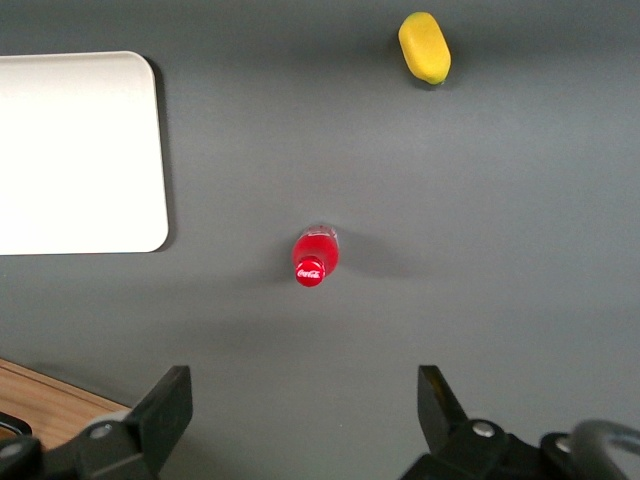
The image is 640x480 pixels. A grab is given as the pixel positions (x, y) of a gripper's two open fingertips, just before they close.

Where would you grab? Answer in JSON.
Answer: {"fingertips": [[287, 252], [335, 264]]}

